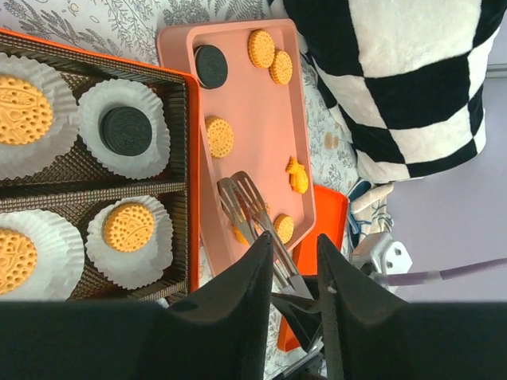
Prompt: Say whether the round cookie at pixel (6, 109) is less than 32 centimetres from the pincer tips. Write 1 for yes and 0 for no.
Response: 1

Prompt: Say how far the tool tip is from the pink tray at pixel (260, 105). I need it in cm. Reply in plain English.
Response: 36.3 centimetres in a straight line.

